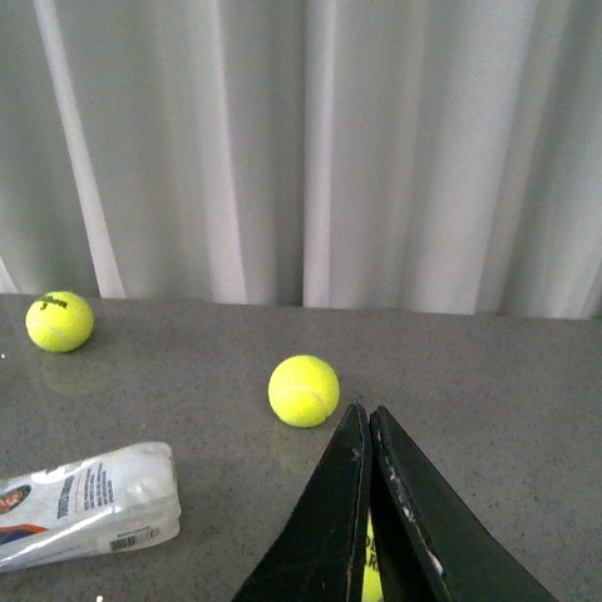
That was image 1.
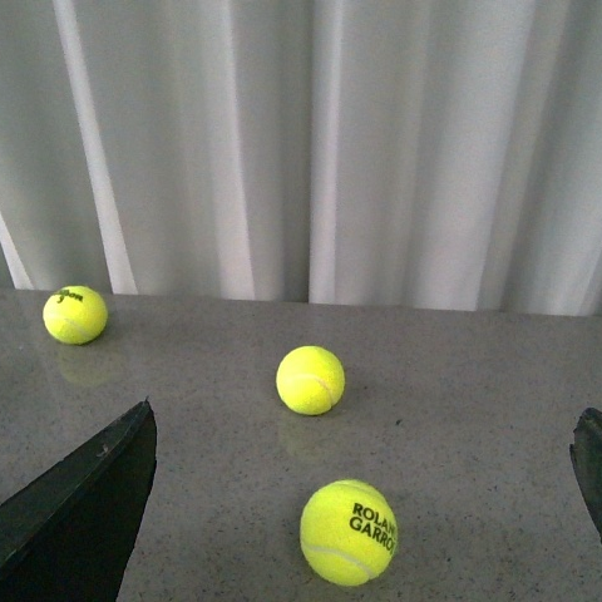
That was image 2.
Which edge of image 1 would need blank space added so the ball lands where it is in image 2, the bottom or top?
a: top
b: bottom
a: top
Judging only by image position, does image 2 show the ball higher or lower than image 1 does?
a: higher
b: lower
b: lower
